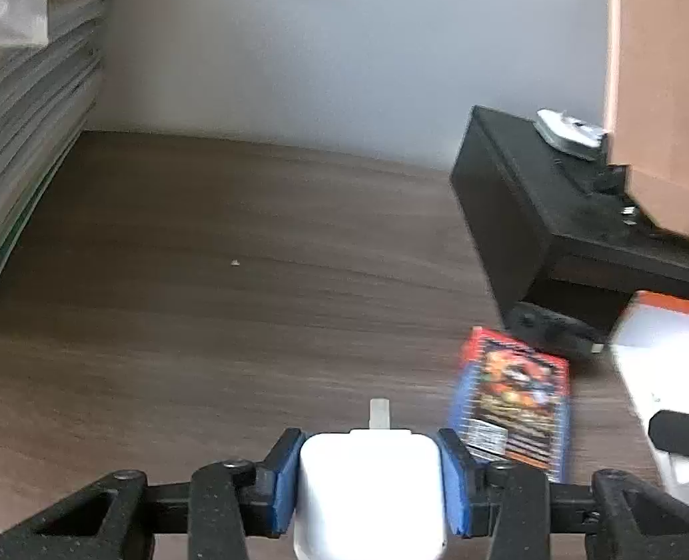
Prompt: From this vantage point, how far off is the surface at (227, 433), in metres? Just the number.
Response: 0.22

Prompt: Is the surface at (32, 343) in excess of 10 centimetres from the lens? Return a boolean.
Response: true

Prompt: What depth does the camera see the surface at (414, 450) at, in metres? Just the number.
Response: 0.13

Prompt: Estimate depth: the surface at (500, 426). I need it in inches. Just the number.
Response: 9

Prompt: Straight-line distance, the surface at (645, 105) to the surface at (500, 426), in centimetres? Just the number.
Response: 25

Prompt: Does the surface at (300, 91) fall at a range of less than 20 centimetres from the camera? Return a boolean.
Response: false

